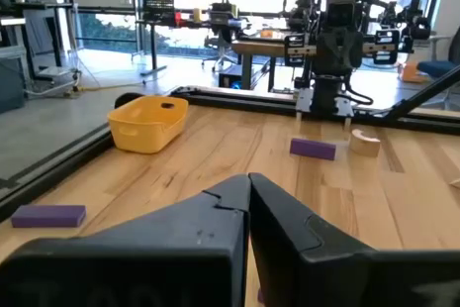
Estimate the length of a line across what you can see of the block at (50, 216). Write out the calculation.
Physical size ≈ 7.9 cm
Endpoints: (12, 216), (84, 216)
Size in pixels = 84 - 12 = 72 px
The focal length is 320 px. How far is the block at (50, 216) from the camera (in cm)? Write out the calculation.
Distance = focal length · physical size / size in pixels = 320 · 7.9 / 72 = 35.1 cm
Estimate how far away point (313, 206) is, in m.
0.42
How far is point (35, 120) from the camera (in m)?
2.92
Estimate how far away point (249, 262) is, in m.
0.33
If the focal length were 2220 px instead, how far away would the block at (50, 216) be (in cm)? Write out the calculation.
Distance = focal length · physical size / size in pixels = 2220 · 7.9 / 72 = 243.6 cm
